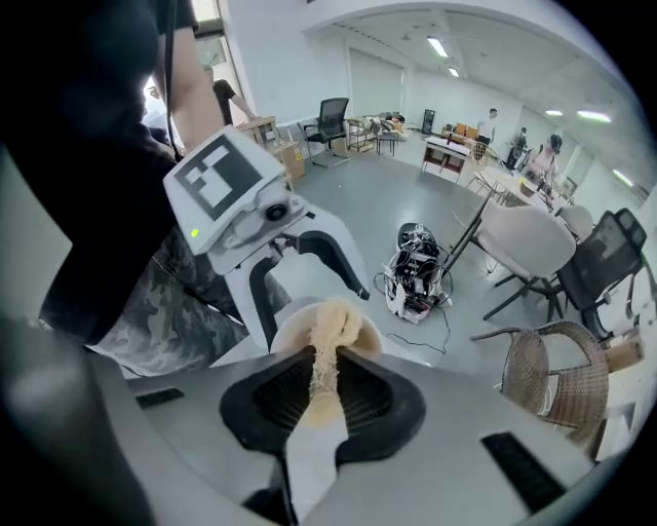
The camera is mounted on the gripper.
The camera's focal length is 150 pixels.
Query: Looking at this photo, what's the depth of point 452,167? No need to be exact.
Result: Approximately 1.58 m.
Query: Estimate the distance that separates the tan scrubbing sponge at pixel 325,343 and point 408,302. No need to be exact.
Result: Approximately 0.85 m.
Query: How much farther away does point 288,129 sit than the tan scrubbing sponge at pixel 325,343? No need to be exact.
Result: Approximately 1.55 m.
Query: Point 452,167 to the cup at pixel 293,327, how far? No need to be exact.
Result: Approximately 2.70 m.
